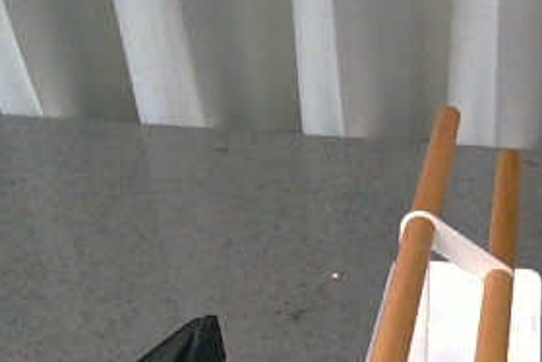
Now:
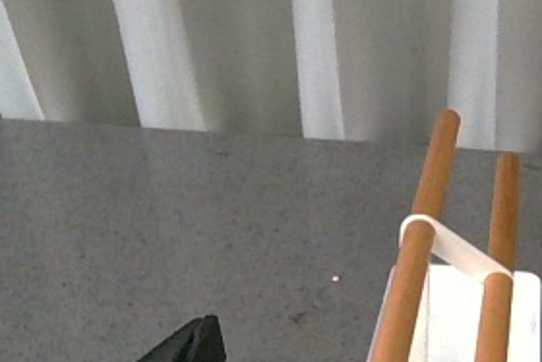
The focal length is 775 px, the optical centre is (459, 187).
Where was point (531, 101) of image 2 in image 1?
[531, 98]
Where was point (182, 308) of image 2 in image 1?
[182, 305]
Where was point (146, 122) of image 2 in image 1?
[145, 118]
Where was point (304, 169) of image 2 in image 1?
[304, 165]
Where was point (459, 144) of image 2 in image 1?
[460, 140]
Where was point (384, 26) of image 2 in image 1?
[384, 22]
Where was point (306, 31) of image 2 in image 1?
[306, 27]
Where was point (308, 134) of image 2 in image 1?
[308, 130]
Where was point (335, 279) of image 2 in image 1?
[335, 276]
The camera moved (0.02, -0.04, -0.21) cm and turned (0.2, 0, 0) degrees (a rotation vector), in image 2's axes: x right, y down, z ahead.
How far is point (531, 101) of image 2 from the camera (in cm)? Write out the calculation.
Same point in image 1: (531, 98)
Lens distortion: small
Corrected for the turn = (531, 98) rotated by (-0.2, 0, 0) degrees = (531, 101)
Parallax in x = 531 − 531 = 0 px, too small to triangulate
Depth ≈ 70.2 cm
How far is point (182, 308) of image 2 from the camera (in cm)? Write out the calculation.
Same point in image 1: (182, 305)
Lens distortion: small
Corrected for the turn = (182, 305) rotated by (-0.2, 0, 0) degrees = (182, 308)
Parallax in x = 182 − 182 = 0 px, too small to triangulate
Depth ≈ 52.0 cm
